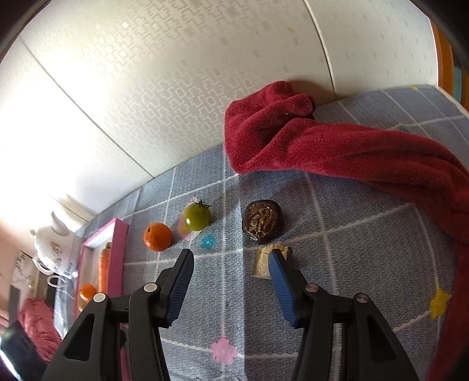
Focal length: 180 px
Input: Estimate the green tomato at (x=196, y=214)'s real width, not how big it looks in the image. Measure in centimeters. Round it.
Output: 3 cm
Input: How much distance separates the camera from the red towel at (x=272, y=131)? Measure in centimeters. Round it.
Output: 18 cm
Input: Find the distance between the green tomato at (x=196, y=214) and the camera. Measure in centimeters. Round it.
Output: 20 cm
